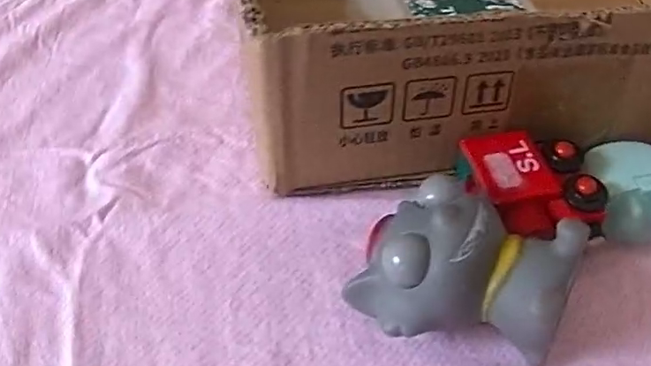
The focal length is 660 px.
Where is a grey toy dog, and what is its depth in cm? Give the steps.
Pixel: (442, 269)
Edges: (443, 330), (488, 201)
Size in pixels = sqrt((488 - 443)**2 + (330 - 201)**2) = 137 px
Actual size ~ 4.4 cm
Distance = focal length * actual size / size in pixels = 660 * 4.4 / 137 = 21.2 cm
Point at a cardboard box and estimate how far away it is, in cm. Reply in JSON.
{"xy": [638, 37], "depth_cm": 22.2}
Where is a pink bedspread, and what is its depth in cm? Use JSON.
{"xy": [88, 232], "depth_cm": 25.7}
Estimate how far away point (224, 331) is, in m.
0.225
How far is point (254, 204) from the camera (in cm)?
26.1
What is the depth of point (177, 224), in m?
0.257
